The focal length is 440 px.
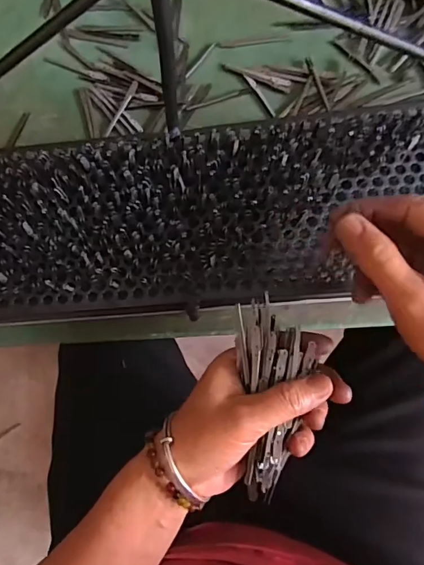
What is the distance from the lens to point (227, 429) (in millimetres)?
260

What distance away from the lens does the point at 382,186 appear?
13.81 inches

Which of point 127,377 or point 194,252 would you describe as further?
point 127,377

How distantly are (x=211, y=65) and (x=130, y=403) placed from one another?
36.7 cm

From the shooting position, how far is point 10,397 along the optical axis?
964 millimetres

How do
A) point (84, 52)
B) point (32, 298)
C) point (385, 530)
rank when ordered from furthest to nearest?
point (84, 52)
point (385, 530)
point (32, 298)

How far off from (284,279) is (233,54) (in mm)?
250

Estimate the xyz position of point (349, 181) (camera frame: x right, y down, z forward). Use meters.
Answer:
(0.102, -0.076, 0.348)

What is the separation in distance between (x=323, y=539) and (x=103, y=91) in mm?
480

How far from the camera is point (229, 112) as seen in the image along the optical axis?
43.5 cm

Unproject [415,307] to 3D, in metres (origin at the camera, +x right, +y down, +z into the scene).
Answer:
(0.104, 0.014, 0.239)

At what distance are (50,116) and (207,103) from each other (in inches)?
6.23

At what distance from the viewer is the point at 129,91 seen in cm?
42.9

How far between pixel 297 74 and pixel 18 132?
0.28 m

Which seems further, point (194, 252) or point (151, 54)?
point (151, 54)

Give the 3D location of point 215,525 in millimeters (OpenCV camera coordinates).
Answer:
(2, 214, 378)

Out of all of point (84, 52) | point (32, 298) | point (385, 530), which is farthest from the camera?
point (84, 52)

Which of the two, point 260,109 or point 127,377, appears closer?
point 260,109

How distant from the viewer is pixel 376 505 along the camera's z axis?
1.371 feet

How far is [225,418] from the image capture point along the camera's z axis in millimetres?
265

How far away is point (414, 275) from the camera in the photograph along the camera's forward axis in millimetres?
242

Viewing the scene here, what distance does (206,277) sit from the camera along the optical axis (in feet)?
1.10

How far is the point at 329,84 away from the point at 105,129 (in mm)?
217
